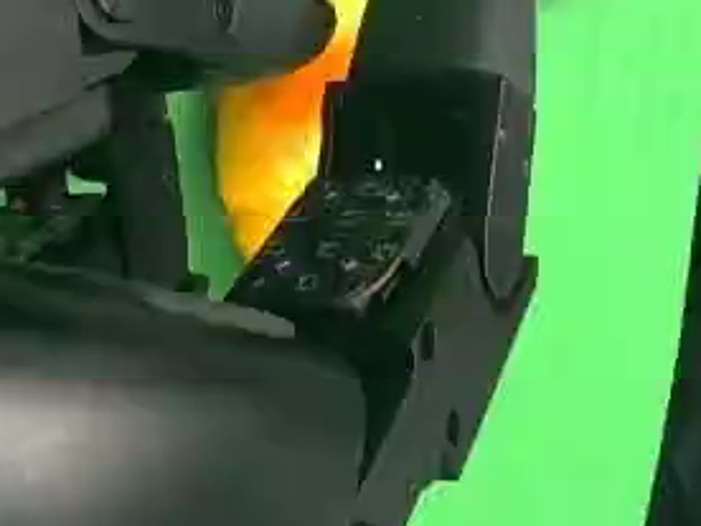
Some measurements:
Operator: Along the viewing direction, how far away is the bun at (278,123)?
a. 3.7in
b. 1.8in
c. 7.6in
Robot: c.
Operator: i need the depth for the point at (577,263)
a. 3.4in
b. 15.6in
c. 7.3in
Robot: b.
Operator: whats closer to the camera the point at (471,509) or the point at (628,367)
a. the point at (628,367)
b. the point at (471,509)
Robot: b.
